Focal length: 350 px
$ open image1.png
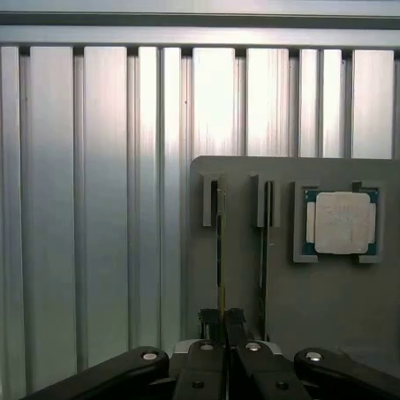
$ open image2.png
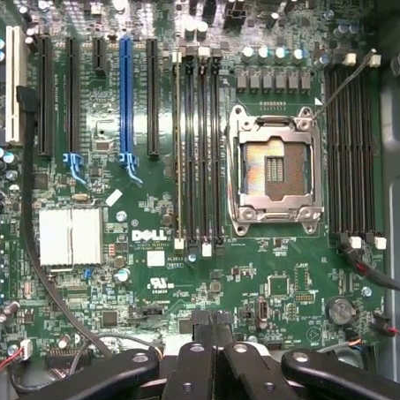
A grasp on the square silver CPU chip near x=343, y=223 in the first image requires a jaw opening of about 0.04 meters.
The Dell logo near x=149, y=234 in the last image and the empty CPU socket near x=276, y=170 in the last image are 0.11 meters apart.
